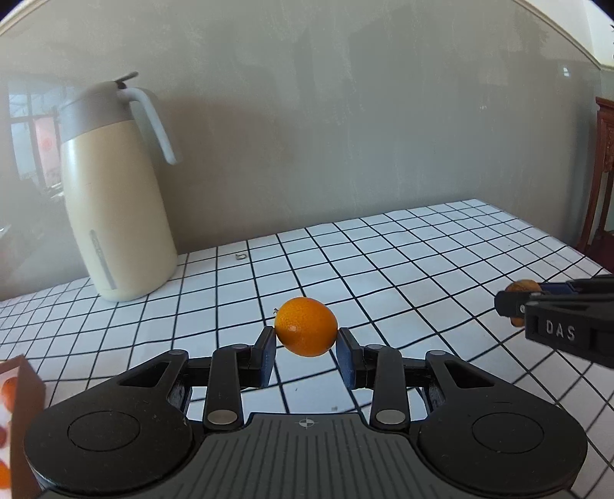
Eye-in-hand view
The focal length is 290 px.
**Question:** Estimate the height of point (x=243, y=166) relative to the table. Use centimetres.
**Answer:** 11.2 cm

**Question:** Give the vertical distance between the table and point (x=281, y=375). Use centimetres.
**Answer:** 0.0 cm

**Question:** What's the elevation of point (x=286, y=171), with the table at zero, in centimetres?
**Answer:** 9.2 cm

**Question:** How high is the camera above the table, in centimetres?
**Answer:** 18.4 cm

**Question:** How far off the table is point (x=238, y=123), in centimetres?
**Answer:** 18.1 cm

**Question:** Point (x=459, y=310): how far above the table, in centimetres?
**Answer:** 0.0 cm

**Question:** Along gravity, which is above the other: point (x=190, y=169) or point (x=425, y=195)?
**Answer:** Point (x=190, y=169)

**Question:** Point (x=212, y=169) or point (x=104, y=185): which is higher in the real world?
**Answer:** Point (x=104, y=185)

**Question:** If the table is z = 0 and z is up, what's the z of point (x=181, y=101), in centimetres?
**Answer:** 23.4 cm

